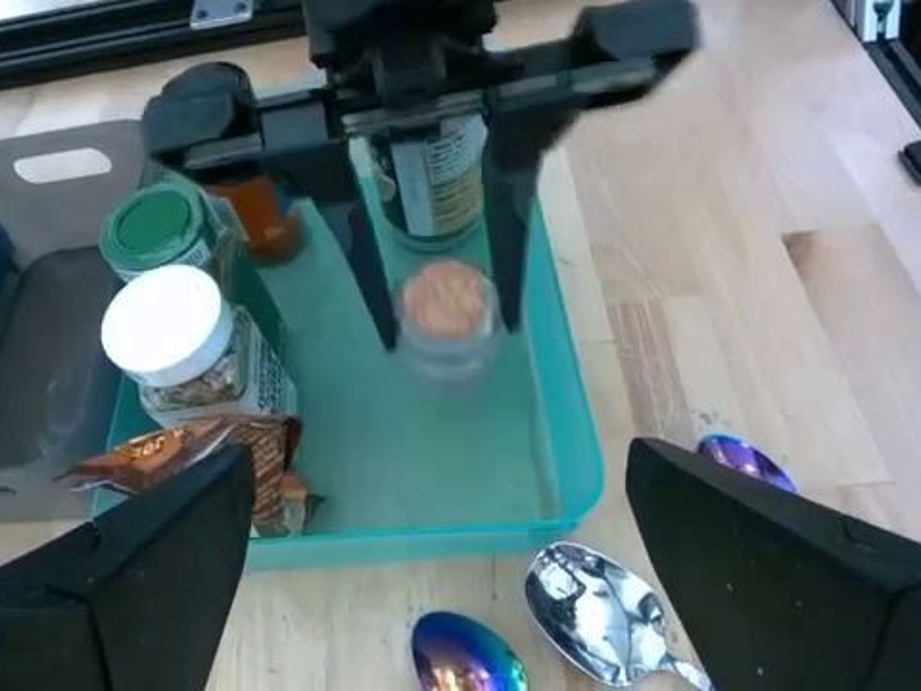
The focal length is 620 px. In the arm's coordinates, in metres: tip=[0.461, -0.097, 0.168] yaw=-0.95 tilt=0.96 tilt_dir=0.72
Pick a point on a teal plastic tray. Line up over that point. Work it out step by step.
Teal plastic tray: pixel (530, 452)
Spot straight below the gripper: (464, 630)
Gap right in the image ≈ 0.034 m
Gap up in the image ≈ 0.075 m
Image right, in the arm's axes = (cos(yaw), sin(yaw)) = (cos(-0.95), sin(-0.95)) = (0.582, -0.813)
Image up, in the arm's axes = (-sin(yaw), cos(yaw)) = (0.813, 0.582)
Move = gap right × image right + gap up × image up = 0.034 × (0.582, -0.813) + 0.075 × (0.813, 0.582) = (0.081, 0.016) m
Goal = tip + move = (0.461, -0.097) + (0.081, 0.016) = (0.542, -0.081) m
Distance to move = √(0.081² + 0.016²) = 0.083 m
Already lined up (within 0.02 m)? 0.083 ≥ 0.02, so no
